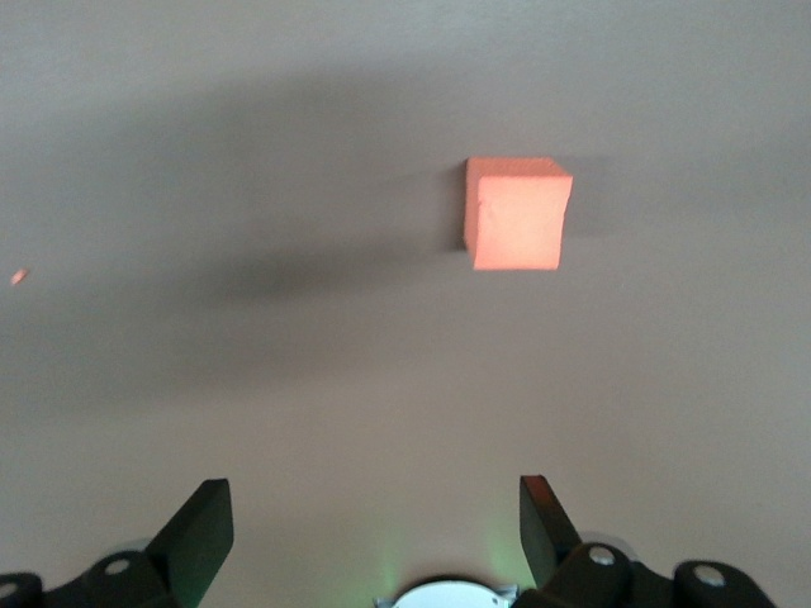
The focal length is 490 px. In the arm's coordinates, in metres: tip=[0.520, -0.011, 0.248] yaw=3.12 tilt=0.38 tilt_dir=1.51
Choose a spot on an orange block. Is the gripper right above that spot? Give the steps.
Orange block: at (515, 213)
Spot straight below the gripper: (395, 228)
Offset right in the image ≈ 0.080 m
Offset up in the image ≈ 0.029 m
Image right, in the arm's axes = (cos(yaw), sin(yaw)) = (cos(3.12), sin(3.12)) = (-1.000, 0.022)
Image up, in the arm's axes = (-sin(yaw), cos(yaw)) = (-0.022, -1.000)
Move = offset right × image right + offset up × image up = 0.080 × (-1.000, 0.022) + 0.029 × (-0.022, -1.000) = (-0.081, -0.027) m
Goal = tip + move = (0.520, -0.011) + (-0.081, -0.027) = (0.439, -0.038) m
Length of the move = √((-0.081)² + (-0.027)²) = 0.085 m
Lined up (within 0.02 m)? 0.085 ≥ 0.02, so no
